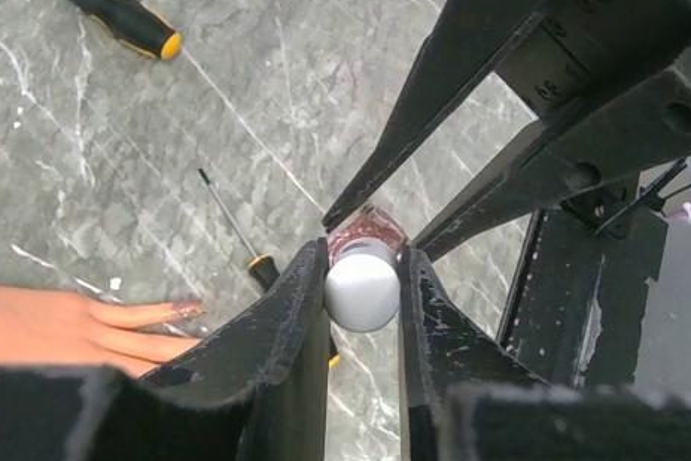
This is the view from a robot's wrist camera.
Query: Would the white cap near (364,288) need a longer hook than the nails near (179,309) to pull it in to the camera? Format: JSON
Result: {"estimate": "no"}
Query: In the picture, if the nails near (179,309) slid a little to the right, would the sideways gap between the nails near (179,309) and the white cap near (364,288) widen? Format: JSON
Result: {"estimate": "no"}
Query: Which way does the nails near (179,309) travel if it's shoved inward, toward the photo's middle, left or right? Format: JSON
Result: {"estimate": "right"}
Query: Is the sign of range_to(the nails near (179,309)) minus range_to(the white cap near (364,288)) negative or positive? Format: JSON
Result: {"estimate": "positive"}
